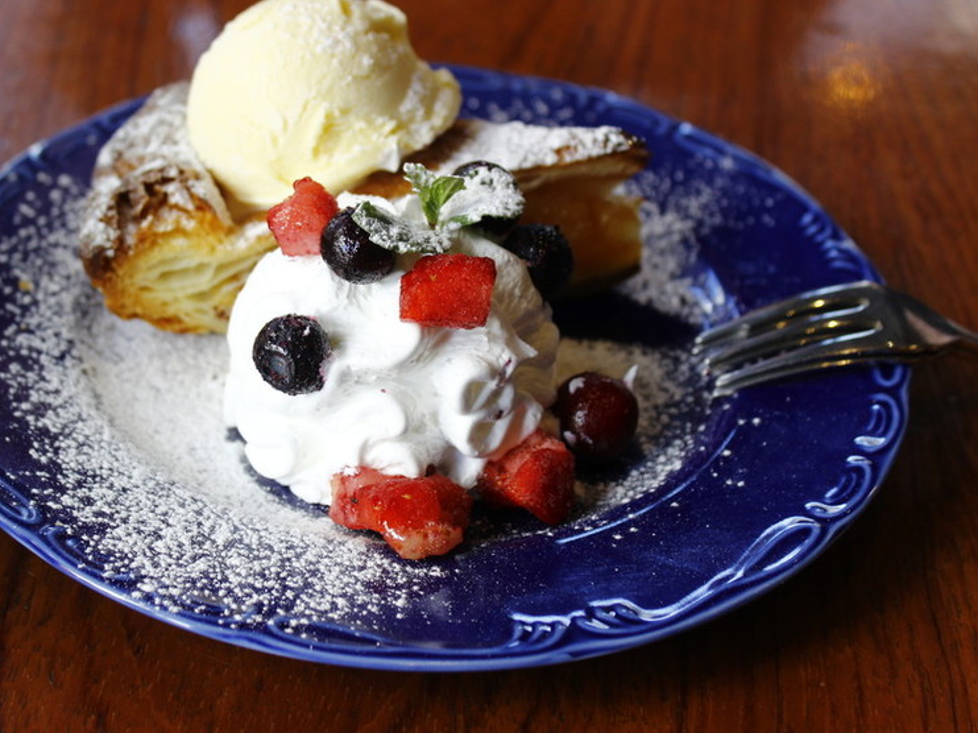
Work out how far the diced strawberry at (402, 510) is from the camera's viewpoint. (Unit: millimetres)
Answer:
325 mm
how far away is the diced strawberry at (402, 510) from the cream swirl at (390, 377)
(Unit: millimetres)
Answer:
31 mm
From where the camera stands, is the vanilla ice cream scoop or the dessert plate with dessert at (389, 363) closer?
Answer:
The dessert plate with dessert
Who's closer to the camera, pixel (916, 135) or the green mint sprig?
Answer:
The green mint sprig
